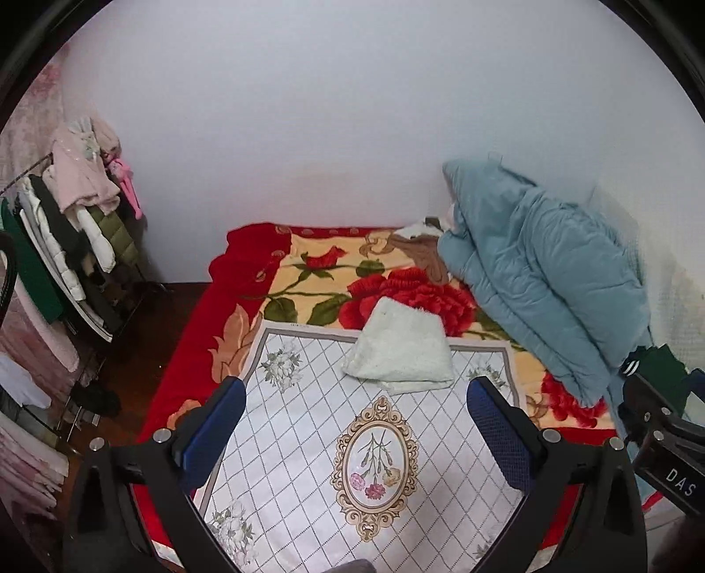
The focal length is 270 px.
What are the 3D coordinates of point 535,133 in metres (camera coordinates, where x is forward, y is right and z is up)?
(0.849, 0.821, 0.748)

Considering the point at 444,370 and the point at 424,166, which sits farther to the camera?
the point at 424,166

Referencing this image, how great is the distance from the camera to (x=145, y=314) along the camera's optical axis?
1471 millimetres

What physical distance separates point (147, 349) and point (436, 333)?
160.7cm

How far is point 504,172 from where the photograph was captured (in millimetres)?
888

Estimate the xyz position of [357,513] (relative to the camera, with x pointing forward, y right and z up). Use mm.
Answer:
(456, 6, -475)

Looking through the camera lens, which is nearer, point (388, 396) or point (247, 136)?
point (388, 396)

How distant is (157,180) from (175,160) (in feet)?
0.618

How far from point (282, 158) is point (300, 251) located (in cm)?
44.5

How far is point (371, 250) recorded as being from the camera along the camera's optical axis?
1155 millimetres

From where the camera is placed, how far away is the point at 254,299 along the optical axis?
37.48 inches

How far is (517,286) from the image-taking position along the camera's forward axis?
77.9cm

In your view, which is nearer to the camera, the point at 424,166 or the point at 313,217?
the point at 424,166

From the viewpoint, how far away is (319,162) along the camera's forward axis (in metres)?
1.086

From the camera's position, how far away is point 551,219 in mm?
696

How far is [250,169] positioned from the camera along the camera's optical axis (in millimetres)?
1106

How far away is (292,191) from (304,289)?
1.718 feet

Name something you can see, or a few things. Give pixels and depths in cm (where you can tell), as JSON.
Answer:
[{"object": "clothes rack", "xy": [66, 247]}, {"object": "folded white fuzzy garment", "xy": [402, 348], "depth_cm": 70.3}, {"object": "red floral blanket", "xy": [309, 273], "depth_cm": 105.5}, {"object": "white patterned mat", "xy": [309, 441], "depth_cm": 59.0}]
